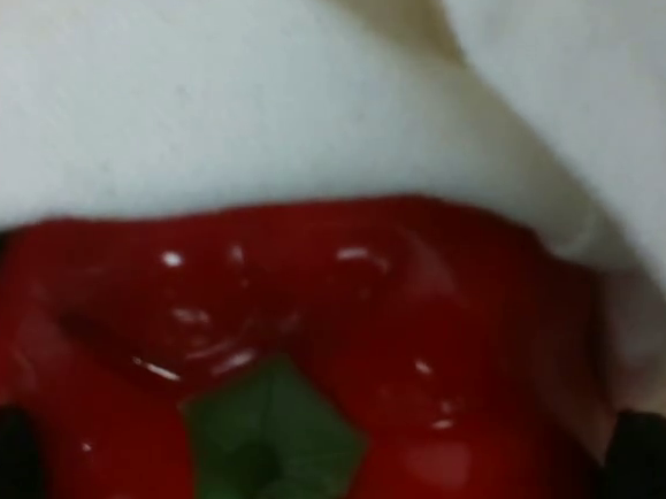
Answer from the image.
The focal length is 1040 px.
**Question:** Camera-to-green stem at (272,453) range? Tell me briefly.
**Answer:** I'd say 103 mm.

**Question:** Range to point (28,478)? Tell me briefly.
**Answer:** The depth is 110 mm.

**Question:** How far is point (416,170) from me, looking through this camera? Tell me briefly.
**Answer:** It's 96 mm away.

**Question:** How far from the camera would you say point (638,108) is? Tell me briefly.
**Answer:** Estimated at 95 mm.

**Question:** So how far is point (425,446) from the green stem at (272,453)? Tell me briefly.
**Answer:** It's about 15 mm.

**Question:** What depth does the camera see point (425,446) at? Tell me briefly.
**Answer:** 104 mm or so.

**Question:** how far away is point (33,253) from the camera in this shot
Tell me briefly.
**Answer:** About 109 mm from the camera.

